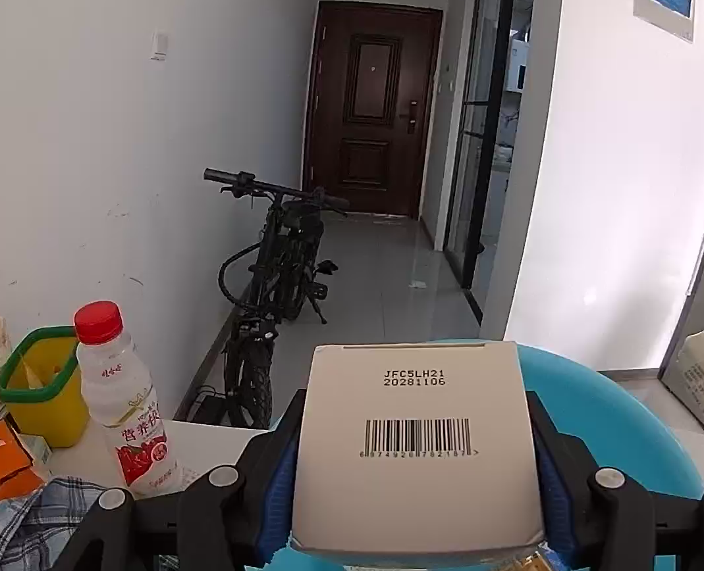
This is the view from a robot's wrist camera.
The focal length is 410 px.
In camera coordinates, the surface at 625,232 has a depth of 4.5 feet.
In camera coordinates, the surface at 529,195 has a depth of 4.5 feet.
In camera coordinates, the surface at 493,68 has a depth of 6.8 feet.
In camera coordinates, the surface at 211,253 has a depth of 5.7 feet.
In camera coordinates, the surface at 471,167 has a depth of 8.5 feet.
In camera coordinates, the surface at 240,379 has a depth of 4.4 feet.
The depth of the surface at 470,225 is 8.3 feet.
